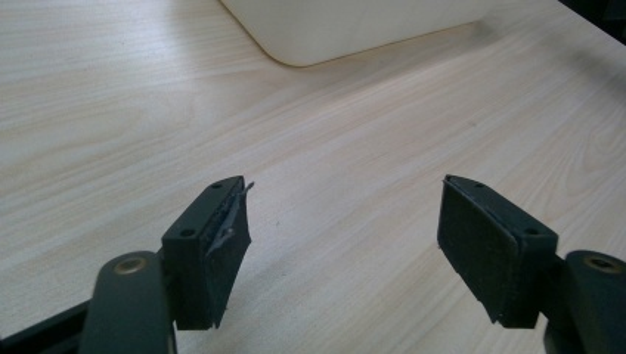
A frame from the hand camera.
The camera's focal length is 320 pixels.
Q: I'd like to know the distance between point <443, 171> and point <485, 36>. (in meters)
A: 0.218
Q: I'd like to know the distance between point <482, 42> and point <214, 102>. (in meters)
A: 0.286
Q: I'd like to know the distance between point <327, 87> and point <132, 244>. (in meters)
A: 0.151
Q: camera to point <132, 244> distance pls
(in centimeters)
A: 13.5
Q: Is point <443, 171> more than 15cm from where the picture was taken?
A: Yes
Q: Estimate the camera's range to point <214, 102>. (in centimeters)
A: 18.7
